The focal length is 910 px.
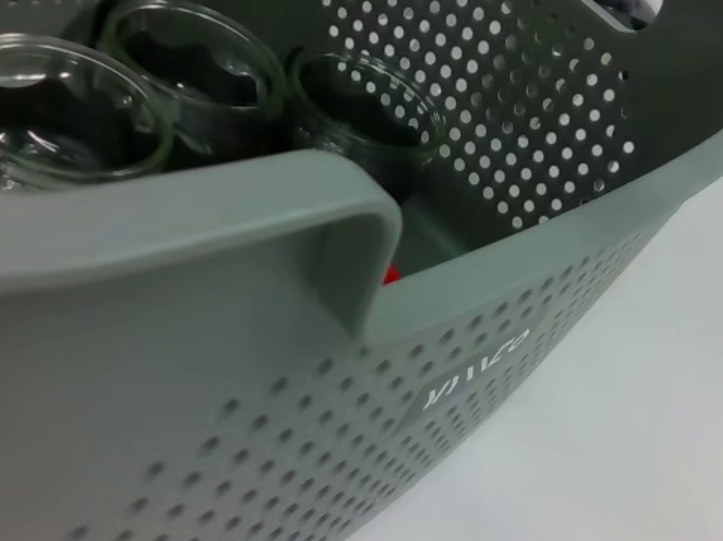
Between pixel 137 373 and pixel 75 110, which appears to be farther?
pixel 75 110

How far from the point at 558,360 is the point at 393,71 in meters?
0.16

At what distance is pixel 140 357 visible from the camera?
0.11 metres

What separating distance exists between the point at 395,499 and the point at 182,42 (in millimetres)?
222

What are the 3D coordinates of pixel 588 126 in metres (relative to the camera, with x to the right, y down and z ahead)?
(0.095, -0.060, 0.382)

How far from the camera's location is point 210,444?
5.68 inches

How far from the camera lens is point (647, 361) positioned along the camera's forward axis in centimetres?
44.7

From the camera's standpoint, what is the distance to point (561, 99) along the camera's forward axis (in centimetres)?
38.8

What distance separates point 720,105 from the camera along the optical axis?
0.34 meters

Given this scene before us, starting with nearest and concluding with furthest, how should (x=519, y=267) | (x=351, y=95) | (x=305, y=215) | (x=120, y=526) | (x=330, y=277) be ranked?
1. (x=305, y=215)
2. (x=330, y=277)
3. (x=120, y=526)
4. (x=519, y=267)
5. (x=351, y=95)

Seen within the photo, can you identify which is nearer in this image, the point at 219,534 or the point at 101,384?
the point at 101,384

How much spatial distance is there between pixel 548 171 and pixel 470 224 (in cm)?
4.9

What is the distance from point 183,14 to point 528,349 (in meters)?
0.23

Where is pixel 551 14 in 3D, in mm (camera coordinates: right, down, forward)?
(79, -107, 385)

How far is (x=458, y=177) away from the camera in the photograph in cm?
43.0

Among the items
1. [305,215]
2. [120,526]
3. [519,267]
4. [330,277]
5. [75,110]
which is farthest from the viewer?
[75,110]

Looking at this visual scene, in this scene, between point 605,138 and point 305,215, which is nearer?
point 305,215

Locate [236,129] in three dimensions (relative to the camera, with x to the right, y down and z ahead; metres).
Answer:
(-0.051, -0.057, 0.372)

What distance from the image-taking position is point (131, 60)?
0.35m

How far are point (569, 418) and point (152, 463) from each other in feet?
0.94

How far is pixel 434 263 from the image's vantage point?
0.42m

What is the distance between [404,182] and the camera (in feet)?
1.34

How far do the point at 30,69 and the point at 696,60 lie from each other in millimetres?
246
